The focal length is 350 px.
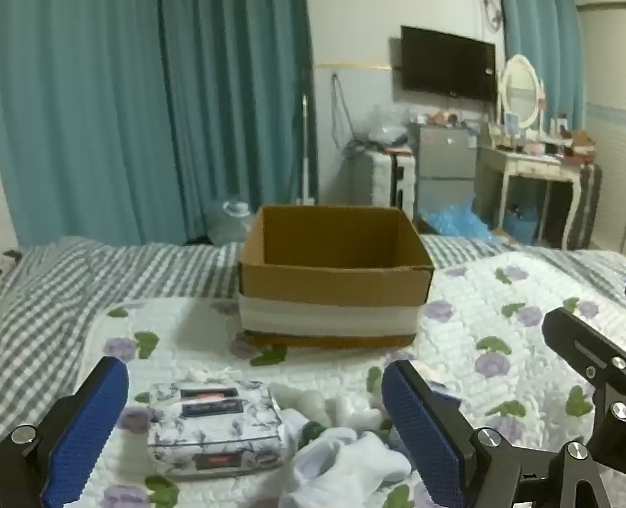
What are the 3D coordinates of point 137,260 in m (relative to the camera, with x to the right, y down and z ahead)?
(-0.320, 0.011, 0.593)

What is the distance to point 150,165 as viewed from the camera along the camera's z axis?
1.653 metres

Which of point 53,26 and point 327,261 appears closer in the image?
point 327,261

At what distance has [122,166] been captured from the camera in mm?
1334

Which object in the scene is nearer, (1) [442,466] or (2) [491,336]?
(1) [442,466]

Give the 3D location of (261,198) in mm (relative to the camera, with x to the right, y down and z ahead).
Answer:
(-333, -365, 2286)

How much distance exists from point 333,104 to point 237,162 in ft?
2.339

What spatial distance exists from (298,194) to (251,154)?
39.9 centimetres

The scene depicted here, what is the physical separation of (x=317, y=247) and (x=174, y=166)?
1.802 metres

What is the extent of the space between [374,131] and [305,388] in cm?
173.8

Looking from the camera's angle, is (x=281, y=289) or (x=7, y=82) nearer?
(x=281, y=289)

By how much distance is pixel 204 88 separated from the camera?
1.965 meters

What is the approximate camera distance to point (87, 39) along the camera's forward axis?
0.940 meters

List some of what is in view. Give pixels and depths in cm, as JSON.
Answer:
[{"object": "white sock", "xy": [335, 483], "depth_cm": 21.5}, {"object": "open cardboard box", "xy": [335, 272], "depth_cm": 36.4}, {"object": "grey checked sheet", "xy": [36, 295], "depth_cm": 40.1}, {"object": "floral tissue pack", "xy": [214, 426], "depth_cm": 25.5}]

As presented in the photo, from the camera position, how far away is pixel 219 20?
180.9 cm

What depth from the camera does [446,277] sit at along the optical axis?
0.541m

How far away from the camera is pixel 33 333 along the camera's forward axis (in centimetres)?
32.6

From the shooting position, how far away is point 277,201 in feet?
7.647
